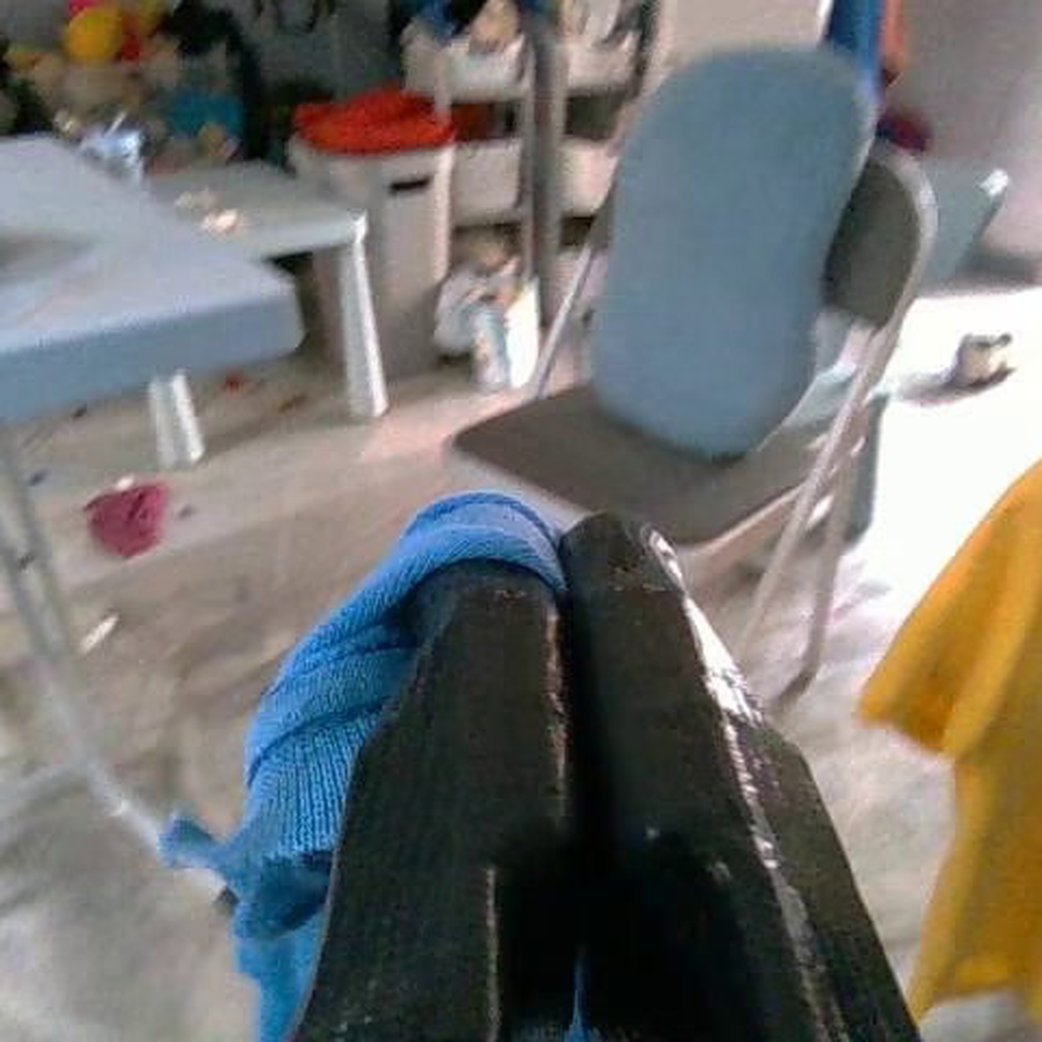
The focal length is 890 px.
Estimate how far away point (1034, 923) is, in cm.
68.5
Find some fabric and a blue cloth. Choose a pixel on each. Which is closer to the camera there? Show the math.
Fabric: pixel (741, 163), depth ≈ 91.0 cm
Blue cloth: pixel (331, 693), depth ≈ 9.4 cm
Comparison: 9.4 < 91.0
Answer: blue cloth
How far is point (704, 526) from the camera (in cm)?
88.2
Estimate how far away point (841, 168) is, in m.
0.87
